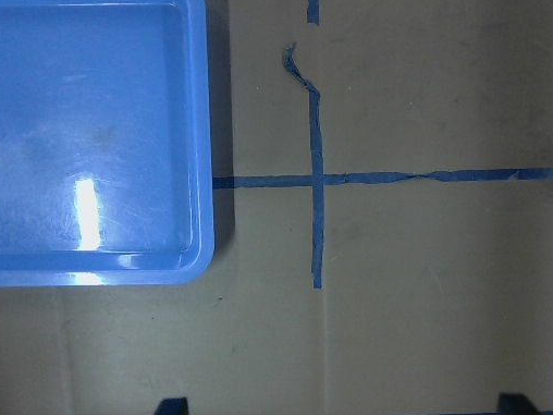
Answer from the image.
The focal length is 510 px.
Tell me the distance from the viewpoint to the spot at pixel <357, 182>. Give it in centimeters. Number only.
45.9

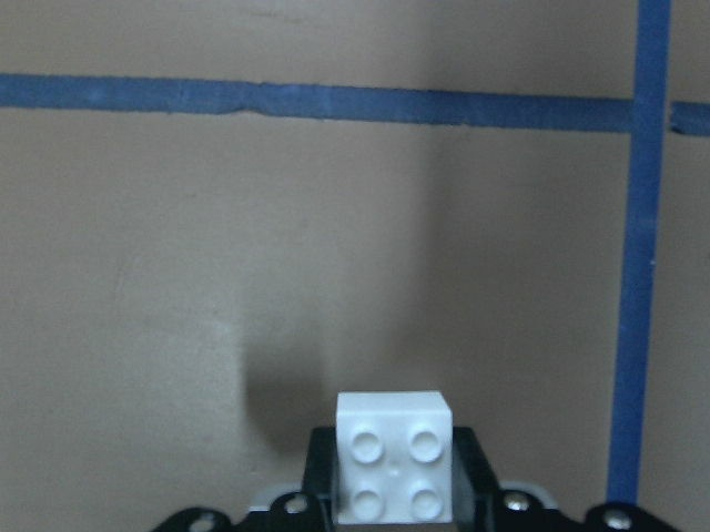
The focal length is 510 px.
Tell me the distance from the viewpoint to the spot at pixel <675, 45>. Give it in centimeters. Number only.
15.9

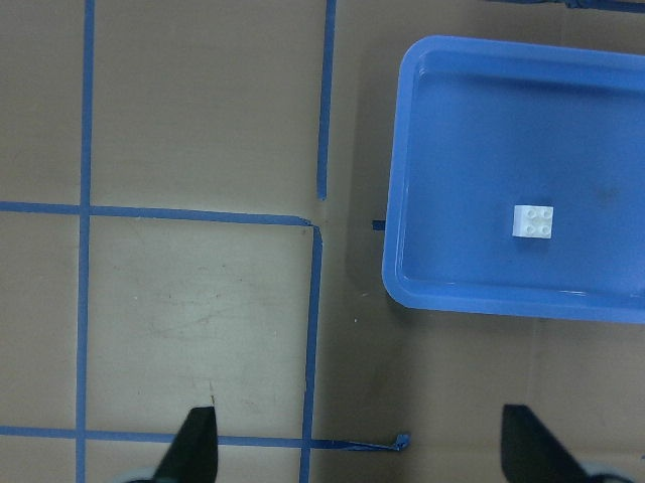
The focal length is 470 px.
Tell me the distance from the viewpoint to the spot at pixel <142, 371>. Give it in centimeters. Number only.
49.6

